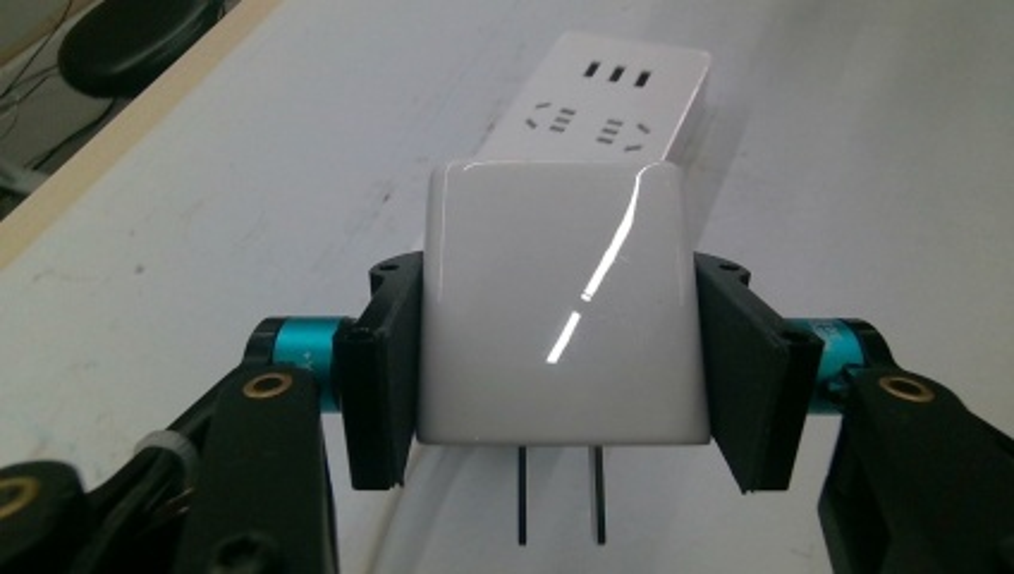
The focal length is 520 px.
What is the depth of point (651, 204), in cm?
9.4
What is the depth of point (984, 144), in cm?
24.8
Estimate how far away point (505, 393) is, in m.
0.09
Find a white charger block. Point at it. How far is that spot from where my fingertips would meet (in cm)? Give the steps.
Where the fingertips would meet: pixel (554, 316), depth ≈ 11.2 cm
White charger block: pixel (560, 331), depth ≈ 8.8 cm
Forward = object depth - fingertip depth = 8.8 - 11.2 = -2.4 cm
Right of the fingertips ≈ -0.1 cm
Down from the fingertips ≈ 0.1 cm
Total distance = √(forward² + right² + down²) = √((-2.4)² + (-0.1)² + 0.1²) = 2.4 cm
